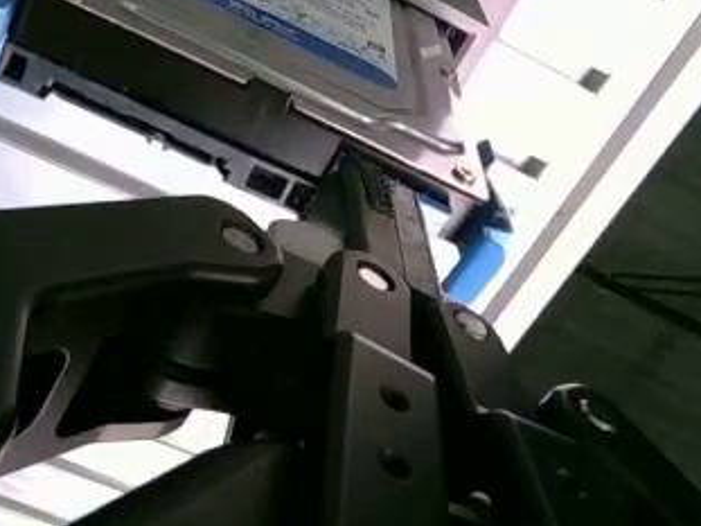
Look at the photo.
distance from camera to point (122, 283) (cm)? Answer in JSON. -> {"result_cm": 9.6}
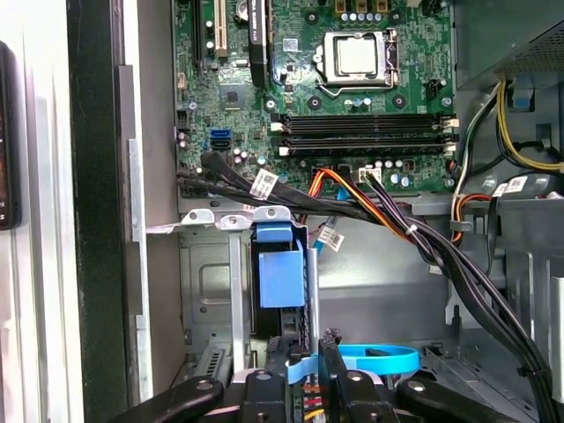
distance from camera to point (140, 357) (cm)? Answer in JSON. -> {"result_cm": 15.0}
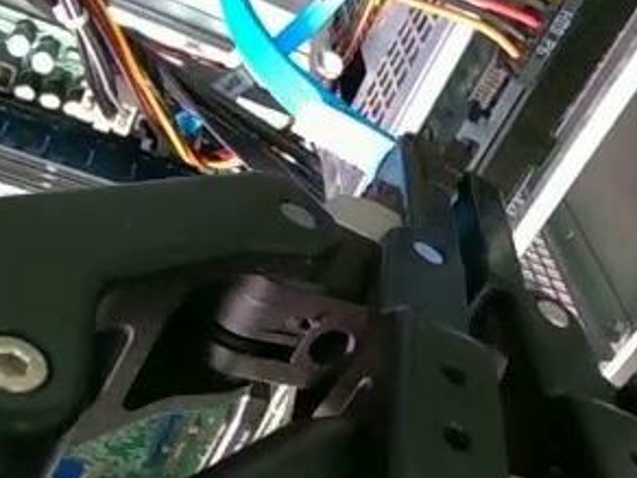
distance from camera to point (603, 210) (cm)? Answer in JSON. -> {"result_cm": 29.2}
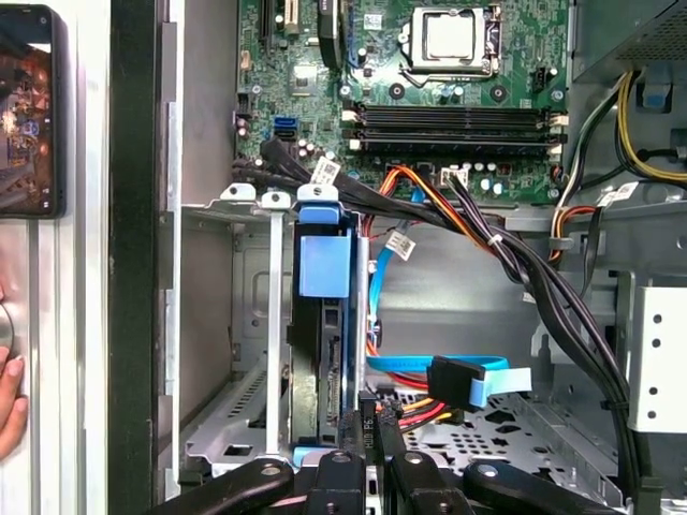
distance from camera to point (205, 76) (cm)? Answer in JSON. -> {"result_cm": 25.3}
